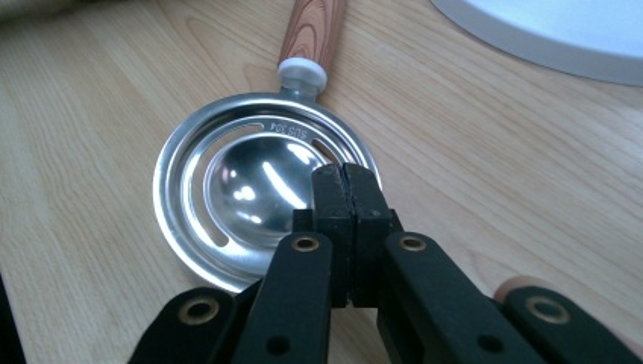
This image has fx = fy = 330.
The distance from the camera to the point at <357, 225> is 7 cm.
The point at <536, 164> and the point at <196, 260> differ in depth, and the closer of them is the point at <196, 260>.
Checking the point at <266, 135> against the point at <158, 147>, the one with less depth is the point at <266, 135>.
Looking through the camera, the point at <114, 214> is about 13 cm away.
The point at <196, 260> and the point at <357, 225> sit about 5 cm from each other.
